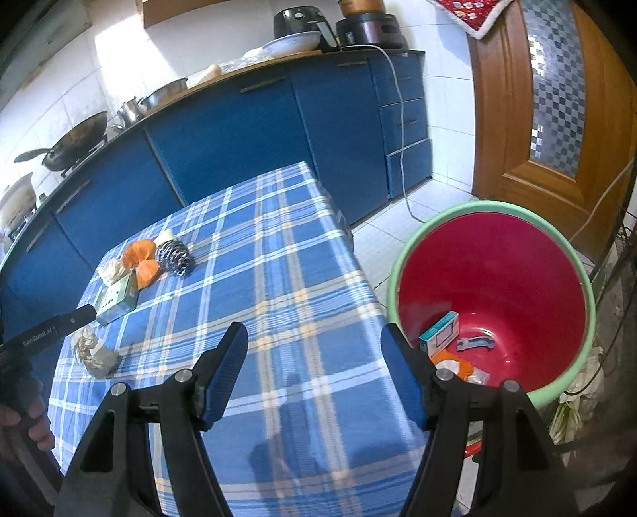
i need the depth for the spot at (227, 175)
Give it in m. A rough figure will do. 0.69 m
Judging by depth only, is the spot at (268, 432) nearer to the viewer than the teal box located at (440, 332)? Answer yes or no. Yes
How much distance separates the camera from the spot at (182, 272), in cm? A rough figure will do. 28 cm
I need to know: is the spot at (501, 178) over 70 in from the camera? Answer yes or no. No
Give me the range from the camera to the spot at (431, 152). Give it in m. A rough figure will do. 1.20 m
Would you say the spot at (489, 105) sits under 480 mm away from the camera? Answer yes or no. No
